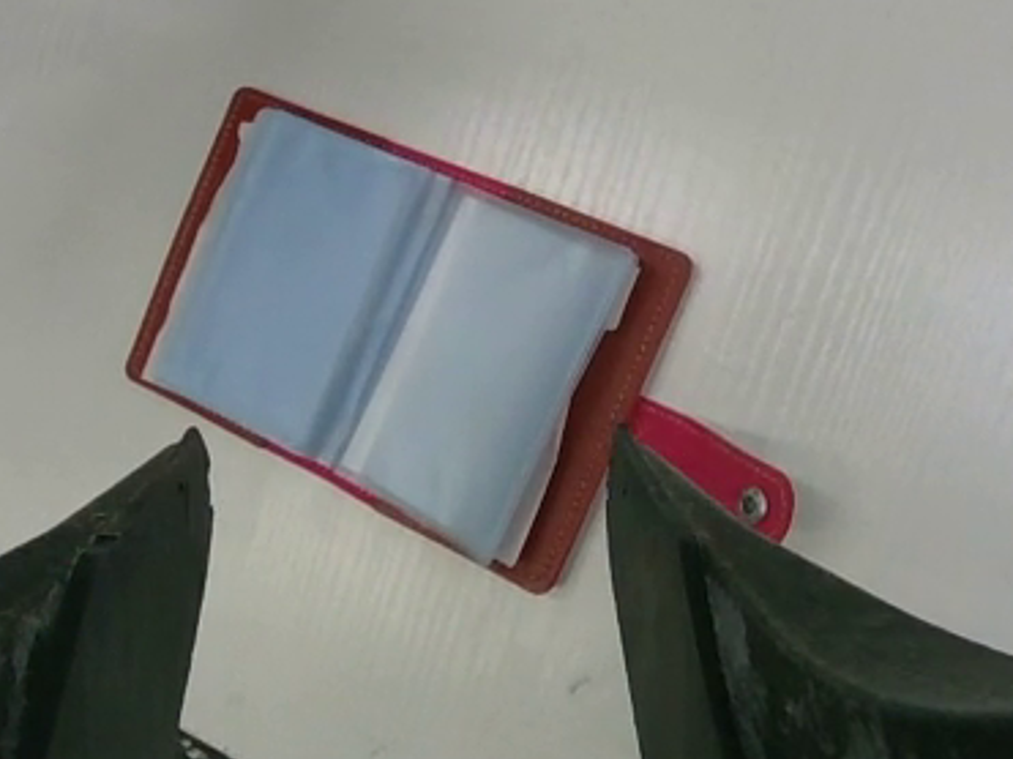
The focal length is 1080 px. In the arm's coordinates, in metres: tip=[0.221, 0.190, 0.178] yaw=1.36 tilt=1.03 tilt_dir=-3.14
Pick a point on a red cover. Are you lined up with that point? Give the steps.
Red cover: pixel (615, 378)
Going straight down, the gripper lands at: (630, 467)
Gap right in the image ~ -0.002 m
Gap up in the image ~ 0.025 m
Image right, in the arm's axes = (cos(yaw), sin(yaw)) = (cos(1.36), sin(1.36)) = (0.209, 0.978)
Image up, in the arm's axes = (-sin(yaw), cos(yaw)) = (-0.978, 0.209)
Move = gap right * image right + gap up * image up = -0.002 * (0.209, 0.978) + 0.025 * (-0.978, 0.209) = (-0.025, 0.003) m
Target = tip + move = (0.221, 0.190) + (-0.025, 0.003) = (0.196, 0.193) m
Length of the move = sqrt((-0.025)**2 + 0.003**2) = 0.025 m
Lined up (within 0.02 m)? 0.025 >= 0.02, so no
